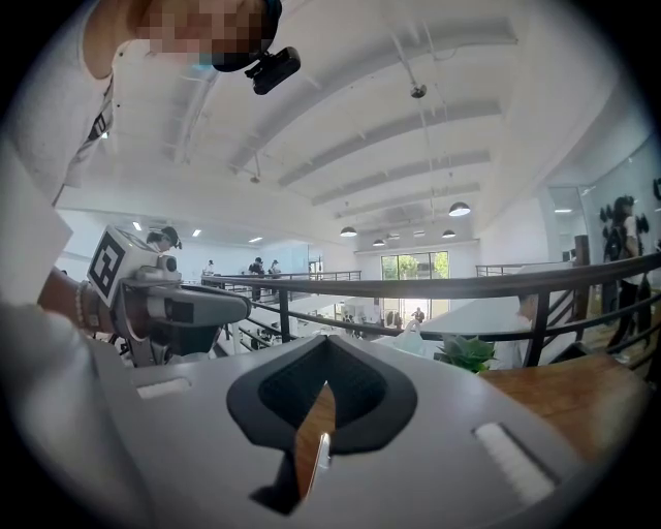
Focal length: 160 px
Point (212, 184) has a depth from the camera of 3.10 metres.
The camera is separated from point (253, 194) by 3.93 metres.
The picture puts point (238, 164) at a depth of 3.05 metres.
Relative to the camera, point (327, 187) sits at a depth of 4.65 metres.
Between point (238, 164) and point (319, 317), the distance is 3.93 metres.
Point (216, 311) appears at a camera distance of 0.12 metres.
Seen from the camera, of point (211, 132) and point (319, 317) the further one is point (211, 132).
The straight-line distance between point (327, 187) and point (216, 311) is 5.09 metres.
